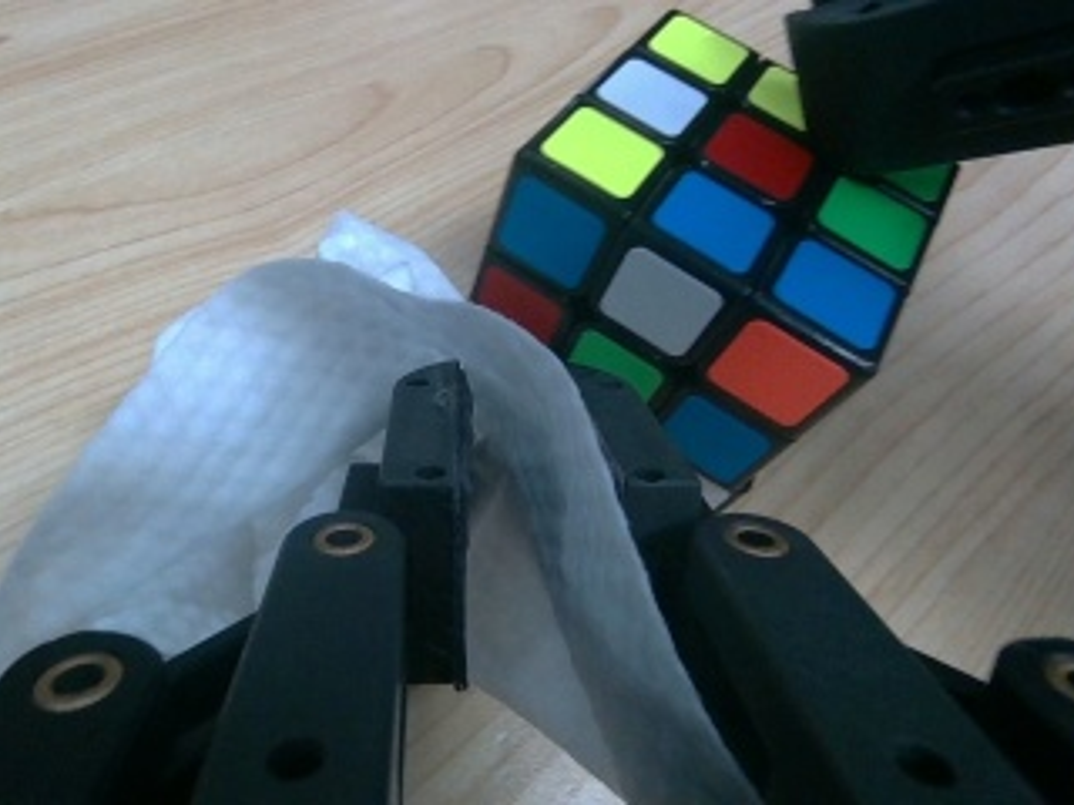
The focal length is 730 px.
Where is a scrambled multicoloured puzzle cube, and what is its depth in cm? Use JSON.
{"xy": [703, 263], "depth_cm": 9.9}
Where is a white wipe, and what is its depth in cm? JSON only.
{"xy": [223, 447], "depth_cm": 10.8}
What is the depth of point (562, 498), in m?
0.079
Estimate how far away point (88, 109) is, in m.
0.171
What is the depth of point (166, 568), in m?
0.102
